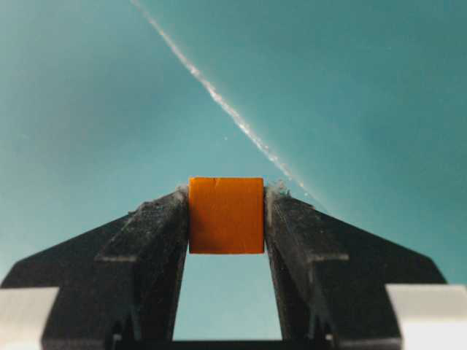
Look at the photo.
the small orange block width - 2.2 cm
